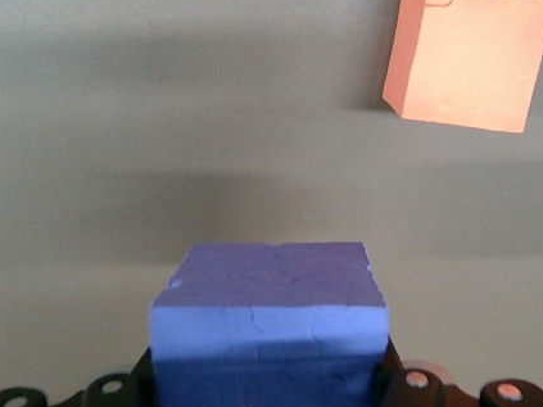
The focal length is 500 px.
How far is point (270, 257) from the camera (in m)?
0.151
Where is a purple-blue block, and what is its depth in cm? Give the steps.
Location: (270, 334)
Edges: (152, 349), (385, 349)
Span in pixels = 385 - 152 = 233 px
True span: about 5.8 cm
Depth = focal length * true span / span in pixels = 500 * 5.8 / 233 = 12.4 cm
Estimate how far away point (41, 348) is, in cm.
34.4
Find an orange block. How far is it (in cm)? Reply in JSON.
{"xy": [469, 45], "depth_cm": 22.3}
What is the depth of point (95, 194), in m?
0.311
